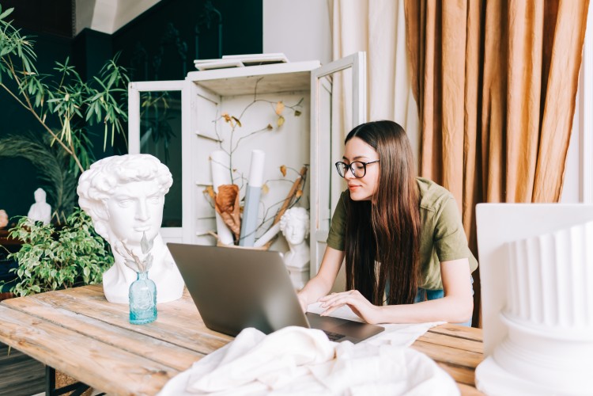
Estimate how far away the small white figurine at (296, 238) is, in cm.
265.2
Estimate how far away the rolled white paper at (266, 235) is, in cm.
296.3
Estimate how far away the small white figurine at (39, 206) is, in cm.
400.8
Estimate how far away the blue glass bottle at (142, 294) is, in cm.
117.5
